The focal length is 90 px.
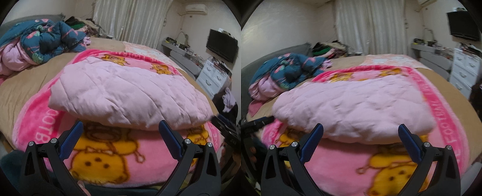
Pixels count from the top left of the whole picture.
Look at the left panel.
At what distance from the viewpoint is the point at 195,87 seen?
63.3cm

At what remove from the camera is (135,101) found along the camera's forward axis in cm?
19.7

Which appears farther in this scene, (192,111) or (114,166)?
(192,111)

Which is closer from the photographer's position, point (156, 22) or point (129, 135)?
point (129, 135)

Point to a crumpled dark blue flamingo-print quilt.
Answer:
(43,40)

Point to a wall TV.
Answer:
(221,45)

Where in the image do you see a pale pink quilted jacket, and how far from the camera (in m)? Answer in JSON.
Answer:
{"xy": [125, 94], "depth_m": 0.201}

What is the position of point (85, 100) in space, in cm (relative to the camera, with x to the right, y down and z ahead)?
(-6.7, 0.7, 17.3)

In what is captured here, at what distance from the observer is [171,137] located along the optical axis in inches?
3.03

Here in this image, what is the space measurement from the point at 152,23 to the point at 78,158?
10.413ft

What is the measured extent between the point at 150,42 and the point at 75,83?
9.896ft

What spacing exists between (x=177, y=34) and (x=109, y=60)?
303.3 cm

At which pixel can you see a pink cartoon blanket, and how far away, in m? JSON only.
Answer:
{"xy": [108, 155], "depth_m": 0.188}

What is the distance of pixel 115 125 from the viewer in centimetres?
19.7

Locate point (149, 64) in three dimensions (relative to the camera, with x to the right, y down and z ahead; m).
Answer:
(0.243, -0.261, 0.715)

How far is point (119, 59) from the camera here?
0.677 meters

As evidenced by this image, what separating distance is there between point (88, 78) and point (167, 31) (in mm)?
3262

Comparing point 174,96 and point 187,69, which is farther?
point 187,69

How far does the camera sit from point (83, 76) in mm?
207

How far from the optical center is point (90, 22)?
1773 mm

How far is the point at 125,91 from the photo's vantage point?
0.208 meters
